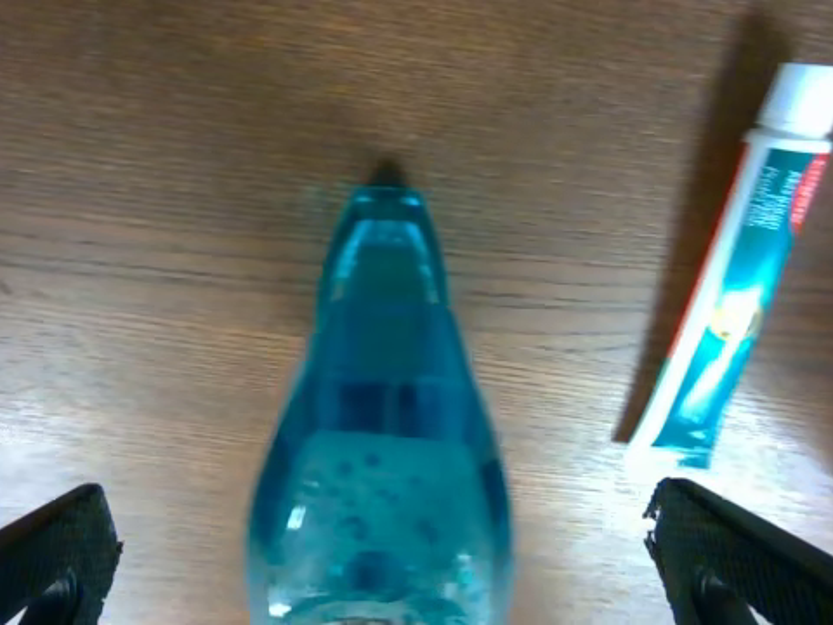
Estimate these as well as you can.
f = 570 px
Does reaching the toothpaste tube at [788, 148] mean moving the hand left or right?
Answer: Right
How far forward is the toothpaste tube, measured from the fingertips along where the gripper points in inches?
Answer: 3.7 inches
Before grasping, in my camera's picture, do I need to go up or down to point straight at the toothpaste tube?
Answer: Up
